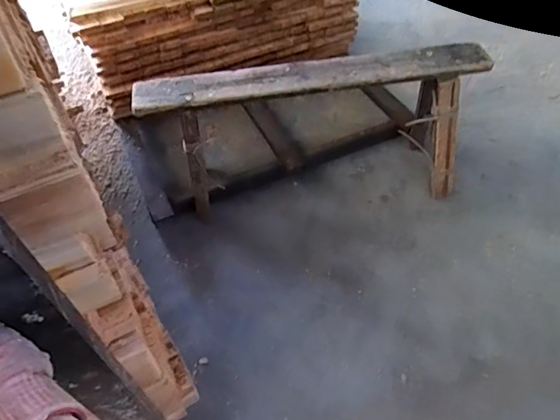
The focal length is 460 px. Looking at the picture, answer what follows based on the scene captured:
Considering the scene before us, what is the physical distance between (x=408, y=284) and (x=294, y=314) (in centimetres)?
34.0

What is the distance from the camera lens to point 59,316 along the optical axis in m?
0.41

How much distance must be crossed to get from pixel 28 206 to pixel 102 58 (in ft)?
4.14

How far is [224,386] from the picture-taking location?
3.782 ft

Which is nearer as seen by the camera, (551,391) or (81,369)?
(81,369)

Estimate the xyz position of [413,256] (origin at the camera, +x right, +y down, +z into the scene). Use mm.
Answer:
(397, 139, 1379)

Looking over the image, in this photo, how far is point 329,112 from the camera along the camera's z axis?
1802 mm

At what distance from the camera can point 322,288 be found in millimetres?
1322

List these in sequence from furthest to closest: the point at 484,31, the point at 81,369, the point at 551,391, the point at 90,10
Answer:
the point at 484,31 > the point at 90,10 > the point at 551,391 > the point at 81,369

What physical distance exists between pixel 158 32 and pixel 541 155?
1.45 meters

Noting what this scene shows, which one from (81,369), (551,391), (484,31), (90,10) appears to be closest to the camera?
(81,369)

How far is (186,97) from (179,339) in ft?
2.11

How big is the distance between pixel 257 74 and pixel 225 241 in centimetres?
52.0

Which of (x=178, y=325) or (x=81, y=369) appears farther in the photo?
(x=178, y=325)

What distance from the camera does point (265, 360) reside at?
1193mm

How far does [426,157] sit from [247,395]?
99.5cm

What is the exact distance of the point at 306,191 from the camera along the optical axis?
158.2 centimetres

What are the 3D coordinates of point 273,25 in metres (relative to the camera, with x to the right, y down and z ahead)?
(-0.023, -0.678, 1.701)

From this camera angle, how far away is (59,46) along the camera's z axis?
82.61 inches

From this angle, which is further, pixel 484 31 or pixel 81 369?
pixel 484 31

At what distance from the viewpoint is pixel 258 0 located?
1.61 meters

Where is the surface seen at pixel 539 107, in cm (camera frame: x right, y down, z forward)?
(107.8, -42.7, 192.6)

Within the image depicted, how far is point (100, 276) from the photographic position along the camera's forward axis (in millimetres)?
472
